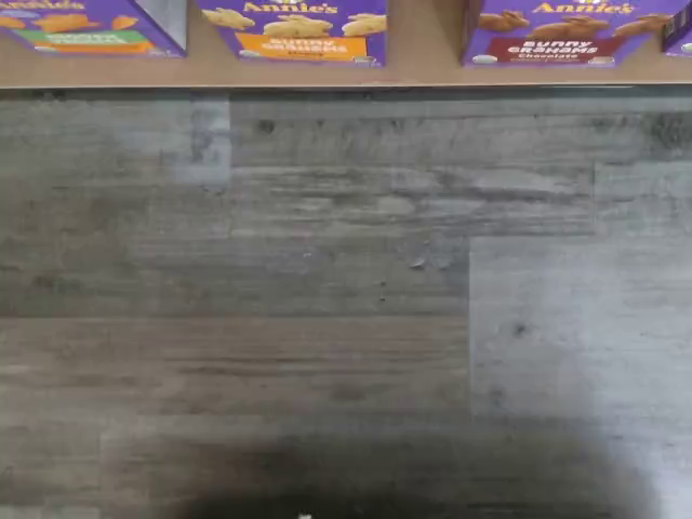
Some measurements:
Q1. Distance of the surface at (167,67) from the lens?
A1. Roughly 61 cm.

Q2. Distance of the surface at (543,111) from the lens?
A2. Roughly 67 cm.

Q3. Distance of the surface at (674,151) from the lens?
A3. Roughly 66 cm.

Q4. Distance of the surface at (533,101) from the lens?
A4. Roughly 67 cm.

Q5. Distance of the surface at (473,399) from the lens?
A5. Roughly 67 cm.

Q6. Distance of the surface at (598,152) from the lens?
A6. Roughly 66 cm.

